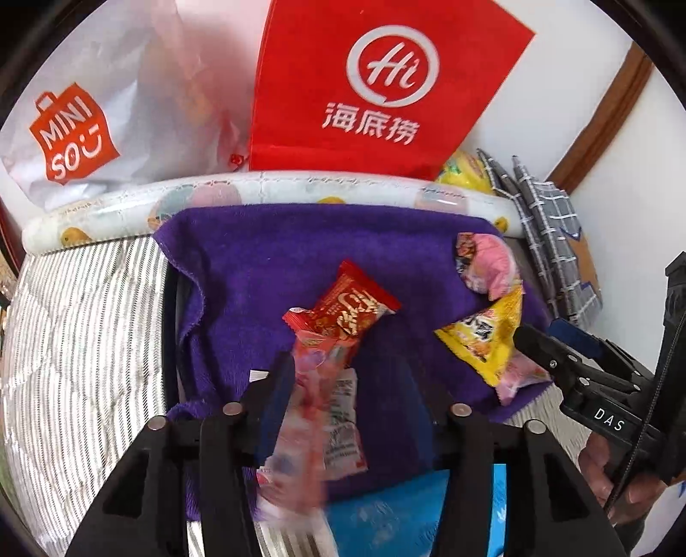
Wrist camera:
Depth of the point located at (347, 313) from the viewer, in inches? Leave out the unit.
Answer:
7.0
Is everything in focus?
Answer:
No, the pink and red packaging near the gripper is blurred.
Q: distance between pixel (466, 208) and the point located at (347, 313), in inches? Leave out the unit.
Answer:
8.1
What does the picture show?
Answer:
Black gripper jaws reach over a purple towel with colourful snack packets on it, with a red bag and a white plastic bag behind.
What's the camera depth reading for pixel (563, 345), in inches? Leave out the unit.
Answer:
4.9
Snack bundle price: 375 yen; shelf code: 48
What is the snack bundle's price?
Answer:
375 yen
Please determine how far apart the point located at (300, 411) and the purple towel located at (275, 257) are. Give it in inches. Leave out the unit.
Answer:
4.9
